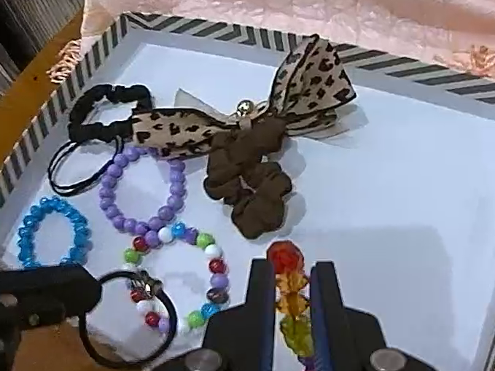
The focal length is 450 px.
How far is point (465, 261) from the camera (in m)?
0.23
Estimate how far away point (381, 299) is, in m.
0.23
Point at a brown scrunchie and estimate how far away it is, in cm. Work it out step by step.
Location: (254, 184)
Opposite edges: (242, 128), (253, 239)
Size in the image = √((253 − 242)² + (239 − 128)²) = 112 px
Physical size ≈ 6.6 cm
Depth = focal length × physical size ÷ size in the image = 450 × 6.6 ÷ 112 = 26.5 cm
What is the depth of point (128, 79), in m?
0.35
